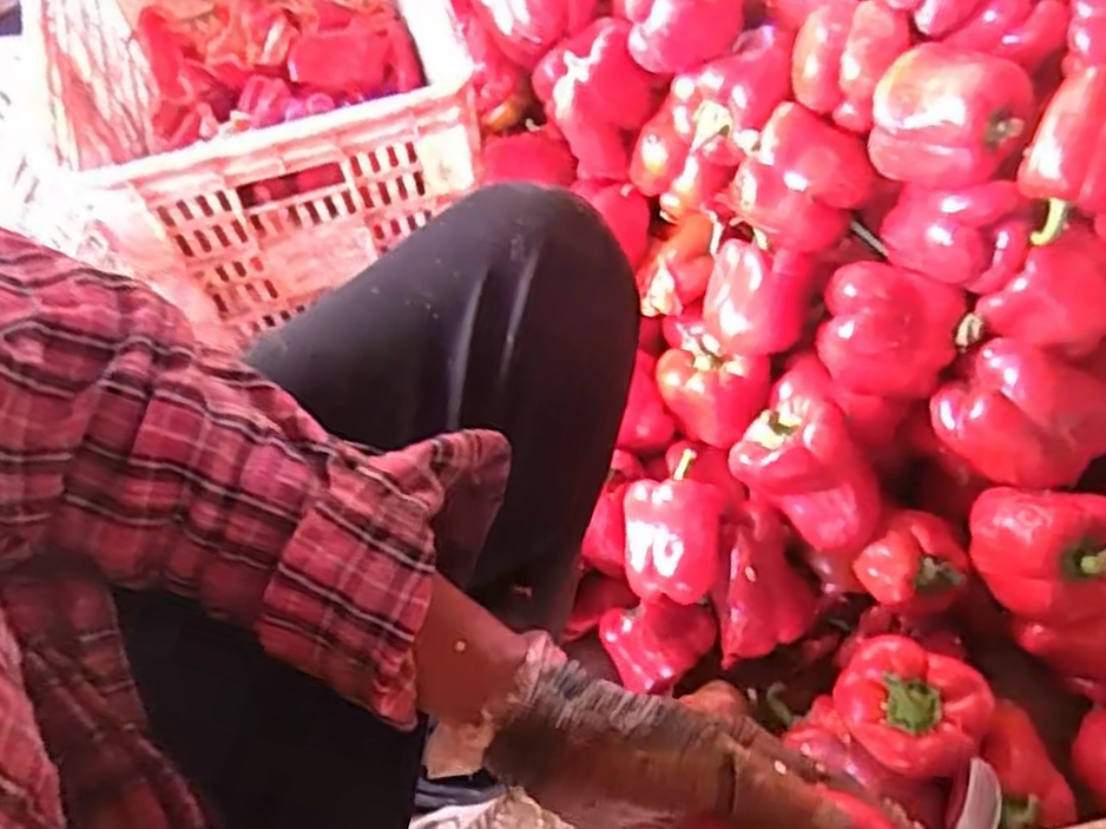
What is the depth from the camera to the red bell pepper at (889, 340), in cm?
67.5
